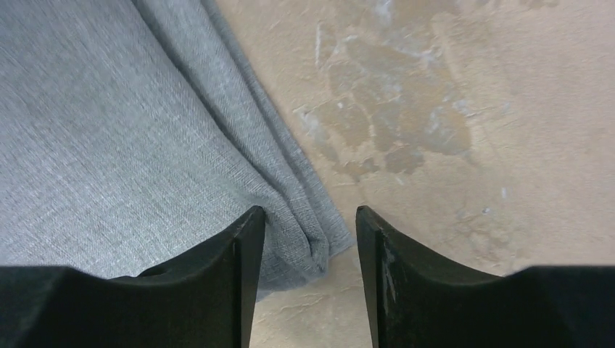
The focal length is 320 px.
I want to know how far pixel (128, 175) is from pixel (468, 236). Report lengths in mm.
183mm.
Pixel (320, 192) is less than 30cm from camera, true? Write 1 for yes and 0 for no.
1
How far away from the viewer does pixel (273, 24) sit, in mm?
154mm.
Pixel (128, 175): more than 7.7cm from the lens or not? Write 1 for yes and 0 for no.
1
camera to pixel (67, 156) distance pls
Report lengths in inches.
6.4in.
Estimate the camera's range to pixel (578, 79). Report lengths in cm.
15.7cm.
